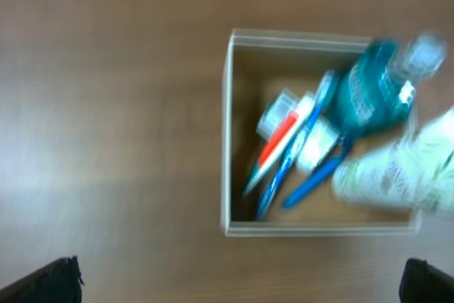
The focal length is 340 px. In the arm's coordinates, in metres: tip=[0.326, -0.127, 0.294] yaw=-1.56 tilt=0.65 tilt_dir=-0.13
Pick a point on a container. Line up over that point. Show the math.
Container: at (277, 59)
Where the gripper would land: (213, 233)
Gap right in the picture ~ 0.063 m
Gap up in the picture ~ 0.189 m
Picture right, in the arm's axes = (cos(yaw), sin(yaw)) = (cos(-1.56), sin(-1.56)) = (0.011, -1.000)
Picture up, in the arm's axes = (-sin(yaw), cos(yaw)) = (1.000, 0.011)
Move = gap right * picture right + gap up * picture up = 0.063 * (0.011, -1.000) + 0.189 * (1.000, 0.011) = (0.190, -0.061) m
Goal = tip + move = (0.326, -0.127) + (0.190, -0.061) = (0.516, -0.188) m
Length of the move = sqrt(0.190**2 + (-0.061)**2) = 0.200 m
Lined up before the move (within 0.02 m)? 0.200 >= 0.02, so no
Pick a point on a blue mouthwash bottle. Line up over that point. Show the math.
Blue mouthwash bottle: at (376, 95)
Where the gripper would land: (213, 233)
Gap right in the picture ~ 0.145 m
Gap up in the picture ~ 0.131 m
Picture right, in the arm's axes = (cos(yaw), sin(yaw)) = (cos(-1.56), sin(-1.56)) = (0.011, -1.000)
Picture up, in the arm's axes = (-sin(yaw), cos(yaw)) = (1.000, 0.011)
Move = gap right * picture right + gap up * picture up = 0.145 * (0.011, -1.000) + 0.131 * (1.000, 0.011) = (0.133, -0.144) m
Goal = tip + move = (0.326, -0.127) + (0.133, -0.144) = (0.459, -0.271) m
Length of the move = sqrt(0.133**2 + (-0.144)**2) = 0.196 m
Lined up before the move (within 0.02 m)? 0.196 >= 0.02, so no
